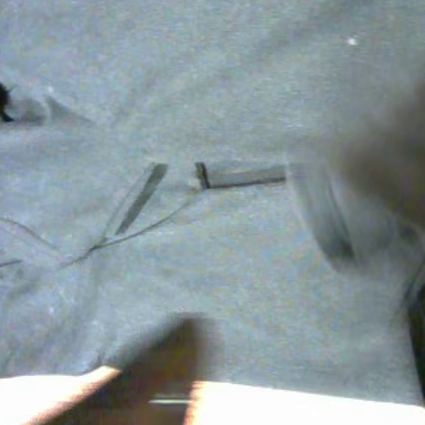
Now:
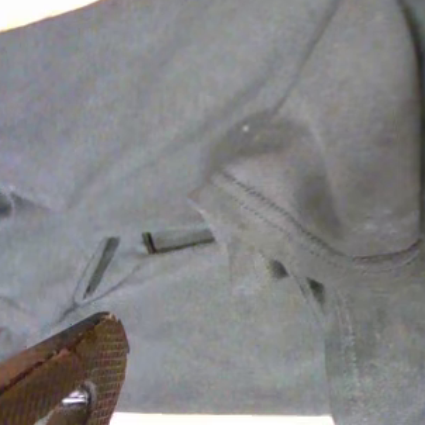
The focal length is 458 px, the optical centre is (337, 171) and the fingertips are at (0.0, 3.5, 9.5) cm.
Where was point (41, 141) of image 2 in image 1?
[94, 34]
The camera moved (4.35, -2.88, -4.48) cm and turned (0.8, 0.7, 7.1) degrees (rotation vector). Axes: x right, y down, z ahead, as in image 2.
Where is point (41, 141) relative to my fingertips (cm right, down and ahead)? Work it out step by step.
Same point in image 1: (94, 34)
Lens distortion: small
With the camera's turn undone = (94, 34) rotated by (-0.8, -0.7, -7.1) degrees = (73, 71)
Shift in y = 71 - 141 = -70 px
Pixels from centre = 71 - 171 = -100 px
Depth = (focal length × move down - pixels from centre × move ahead) / shift = (458 × (-2.88) - (-100) × (-4.48)) / (-70) = (-1319.04 - 448) / (-70) = -1767.04 / (-70) = 25.2 cm
Right of the camera ≈ -16.4 cm
Down from the camera ≈ -1.7 cm
From the fingertips = (right, down, depth) - fingertips = (-16.4, -1.7, 25.2) - (0.0, 3.5, 9.5) = (-16.4, -5.2, 15.7) cm
Is that point where the fingertips would close? no
